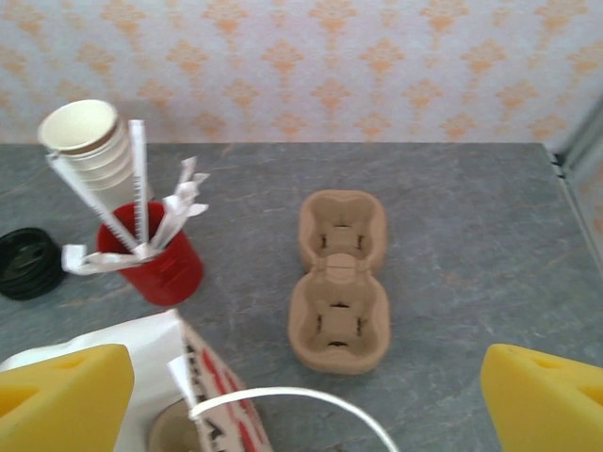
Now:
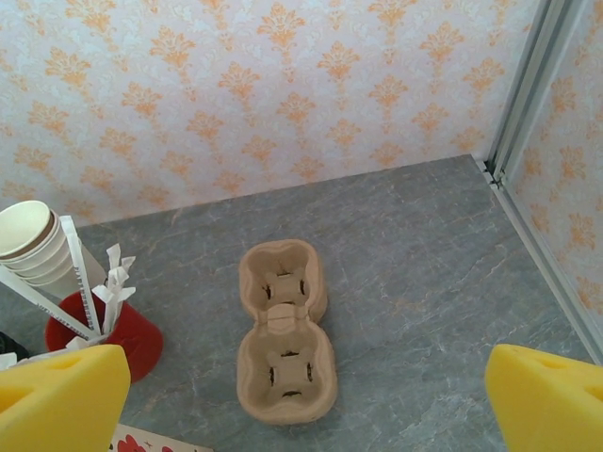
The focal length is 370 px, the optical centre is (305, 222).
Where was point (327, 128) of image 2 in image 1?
[406, 86]
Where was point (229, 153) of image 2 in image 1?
[298, 92]
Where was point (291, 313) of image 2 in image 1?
[352, 264]
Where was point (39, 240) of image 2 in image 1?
[102, 141]
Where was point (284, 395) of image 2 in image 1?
[330, 343]
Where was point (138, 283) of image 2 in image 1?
hidden
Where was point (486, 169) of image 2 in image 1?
[555, 162]
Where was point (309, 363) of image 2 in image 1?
[360, 318]
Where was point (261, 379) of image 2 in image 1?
[311, 324]
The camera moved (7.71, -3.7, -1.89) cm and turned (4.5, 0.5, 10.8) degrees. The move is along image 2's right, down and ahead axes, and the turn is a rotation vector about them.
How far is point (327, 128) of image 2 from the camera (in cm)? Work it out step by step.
Match in image 1: (406, 86)
Lens distortion: small
Corrected for the turn = (406, 86) rotated by (-4.5, -0.5, -10.8) degrees = (376, 103)
Shift in x = 376 - 327 = 49 px
Pixels from centre = 376 - 305 = 71 px
Depth = (focal length * move right - pixels from centre * move ahead) / shift = (370 * 7.71 - 71 * (-1.89)) / 49 = (2852.7 - (-134.19)) / 49 = 2986.89 / 49 = 61.0 cm
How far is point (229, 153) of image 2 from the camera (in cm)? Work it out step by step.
Match in image 1: (298, 92)
Lens distortion: small
Corrected for the turn = (298, 92) rotated by (-4.5, -0.5, -10.8) degrees = (274, 127)
Shift in x = 274 - 229 = 45 px
Pixels from centre = 274 - 305 = -31 px
Depth = (focal length * move right - pixels from centre * move ahead) / shift = (370 * 7.71 - (-31) * (-1.89)) / 45 = (2852.7 - 58.59) / 45 = 2794.11 / 45 = 62.1 cm
